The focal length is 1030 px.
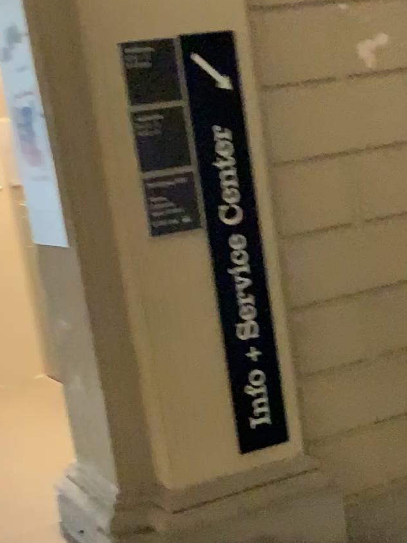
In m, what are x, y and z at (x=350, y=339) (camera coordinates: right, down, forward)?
(0.59, 0.28, 4.13)

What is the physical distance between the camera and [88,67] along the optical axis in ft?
11.5

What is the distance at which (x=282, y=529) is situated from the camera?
3715 mm

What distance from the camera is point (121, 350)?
3.62m

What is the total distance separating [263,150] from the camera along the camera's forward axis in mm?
3913

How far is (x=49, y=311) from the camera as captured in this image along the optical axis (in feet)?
12.9

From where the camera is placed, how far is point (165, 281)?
11.9 feet

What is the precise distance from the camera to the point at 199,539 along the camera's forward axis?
3.63m

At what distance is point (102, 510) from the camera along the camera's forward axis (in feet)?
12.6

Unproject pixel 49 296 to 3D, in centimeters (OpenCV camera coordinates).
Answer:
(-58, 10, 391)

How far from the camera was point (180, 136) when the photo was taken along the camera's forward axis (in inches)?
143

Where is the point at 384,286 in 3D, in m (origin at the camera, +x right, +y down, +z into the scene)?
(0.74, 0.06, 4.20)
